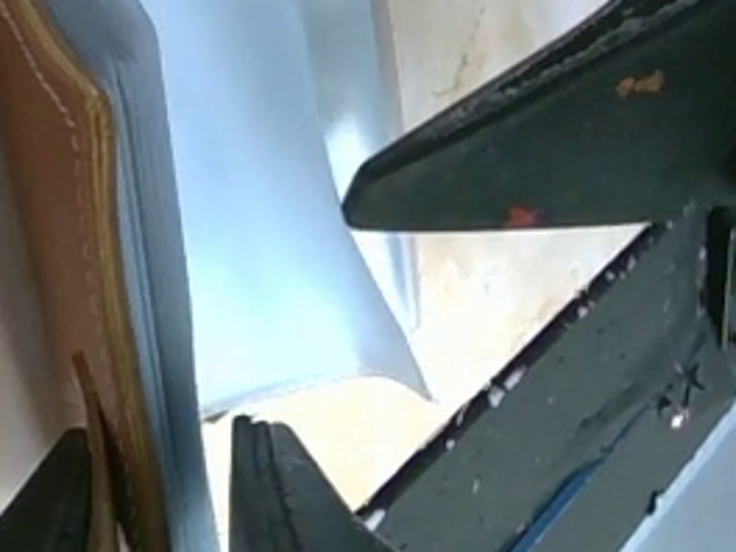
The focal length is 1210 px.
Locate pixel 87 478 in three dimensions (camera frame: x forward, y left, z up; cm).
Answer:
(12.3, 2.9, -2.1)

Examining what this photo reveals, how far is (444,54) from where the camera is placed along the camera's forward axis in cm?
27.2

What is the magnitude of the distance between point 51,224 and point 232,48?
0.05m

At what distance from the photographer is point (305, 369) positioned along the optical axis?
0.25 m

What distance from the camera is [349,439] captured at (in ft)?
0.94

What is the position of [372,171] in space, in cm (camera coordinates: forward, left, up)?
(17.9, 0.0, 1.5)

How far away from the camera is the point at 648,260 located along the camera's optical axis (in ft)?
1.30

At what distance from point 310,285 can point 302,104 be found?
0.04 m

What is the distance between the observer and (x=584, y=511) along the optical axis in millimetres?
404

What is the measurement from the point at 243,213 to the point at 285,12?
37 millimetres

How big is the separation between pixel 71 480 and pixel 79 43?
5.4 cm

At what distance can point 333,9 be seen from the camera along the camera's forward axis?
22.9 cm

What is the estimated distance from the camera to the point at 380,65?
0.24 metres

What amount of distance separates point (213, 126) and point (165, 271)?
7.8 cm

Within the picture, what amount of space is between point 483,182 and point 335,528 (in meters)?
0.09

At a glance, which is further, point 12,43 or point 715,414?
point 715,414

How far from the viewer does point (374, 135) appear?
9.78 inches

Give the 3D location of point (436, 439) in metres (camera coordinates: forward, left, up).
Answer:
(0.322, -0.016, -0.043)

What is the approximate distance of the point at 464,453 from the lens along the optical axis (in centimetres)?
33.5
